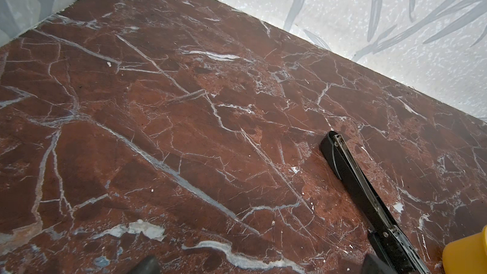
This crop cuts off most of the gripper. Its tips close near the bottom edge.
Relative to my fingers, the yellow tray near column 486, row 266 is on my right.
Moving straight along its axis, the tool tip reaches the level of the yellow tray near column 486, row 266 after 89 mm.
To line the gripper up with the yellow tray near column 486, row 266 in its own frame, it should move 262 mm to the right and 129 mm down.
